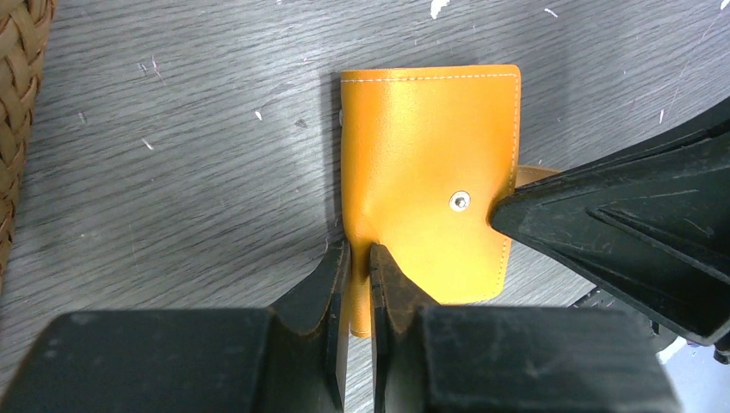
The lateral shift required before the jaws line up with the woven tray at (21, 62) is 68 millimetres left.
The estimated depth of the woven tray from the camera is 76 millimetres.
